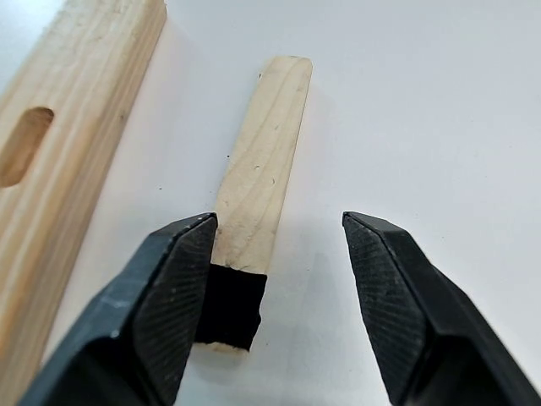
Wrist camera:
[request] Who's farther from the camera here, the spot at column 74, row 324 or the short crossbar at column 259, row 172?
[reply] short crossbar at column 259, row 172
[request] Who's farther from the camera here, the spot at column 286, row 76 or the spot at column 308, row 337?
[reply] spot at column 286, row 76
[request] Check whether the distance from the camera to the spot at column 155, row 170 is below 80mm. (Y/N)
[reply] N
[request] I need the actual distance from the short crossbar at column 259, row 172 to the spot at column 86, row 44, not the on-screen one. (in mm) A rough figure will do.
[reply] 112
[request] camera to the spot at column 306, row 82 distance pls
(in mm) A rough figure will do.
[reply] 134
